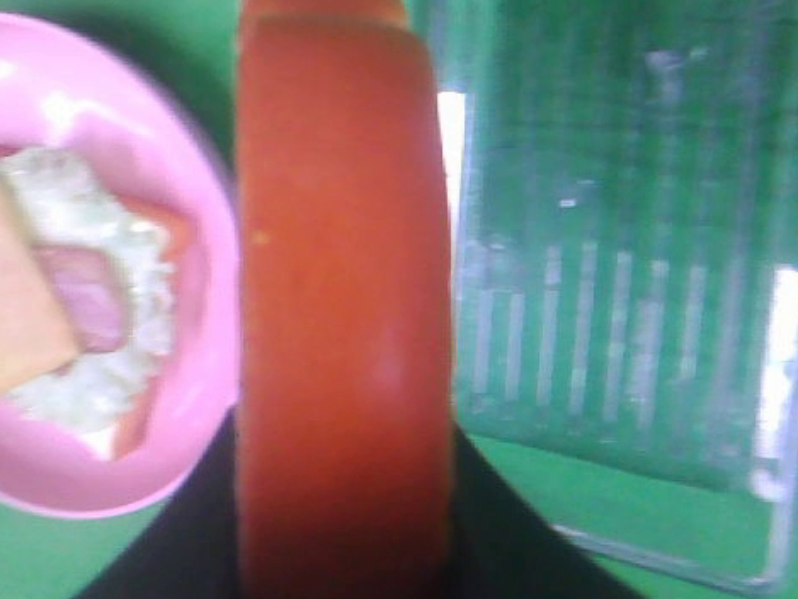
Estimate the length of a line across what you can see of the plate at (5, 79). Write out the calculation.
Actual size ≈ 20.1 cm
Edge pixels: (31, 17), (31, 511)
Size in pixels = 511 − 17 = 494 px
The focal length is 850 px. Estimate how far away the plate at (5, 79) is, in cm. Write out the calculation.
Depth = focal length × actual size ÷ size in pixels = 850 × 20.1 ÷ 494 = 34.6 cm
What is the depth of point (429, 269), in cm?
7.0
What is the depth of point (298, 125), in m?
0.069
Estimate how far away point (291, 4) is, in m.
0.080
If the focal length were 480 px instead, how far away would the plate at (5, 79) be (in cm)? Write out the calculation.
Depth = focal length × actual size ÷ size in pixels = 480 × 20.1 ÷ 494 = 19.5 cm
